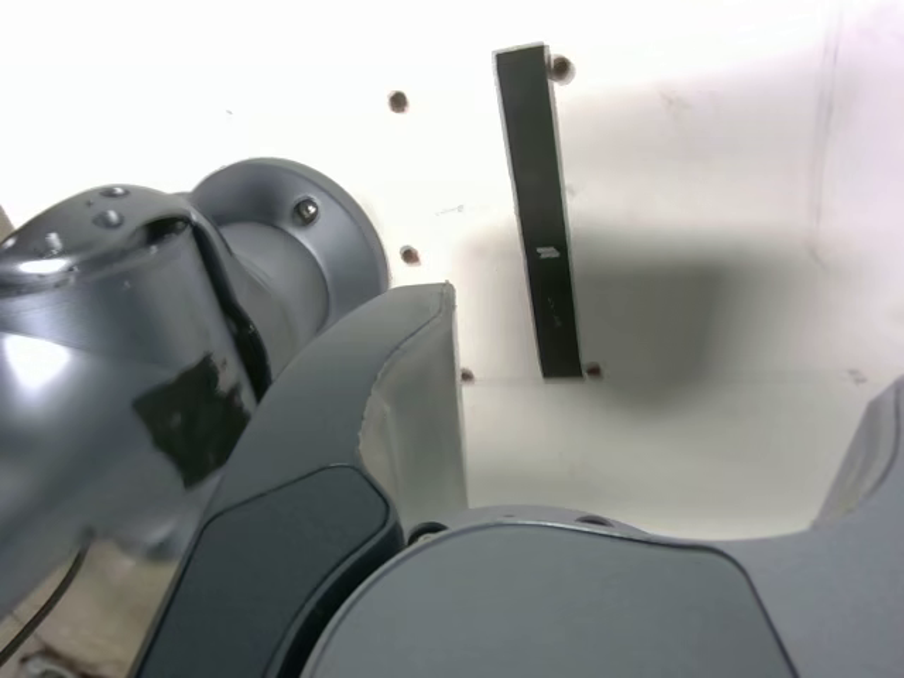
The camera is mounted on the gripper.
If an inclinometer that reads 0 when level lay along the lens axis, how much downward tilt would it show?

55 degrees

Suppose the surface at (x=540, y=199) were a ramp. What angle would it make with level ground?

0 degrees

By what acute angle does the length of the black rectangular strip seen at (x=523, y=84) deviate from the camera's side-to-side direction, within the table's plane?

78 degrees

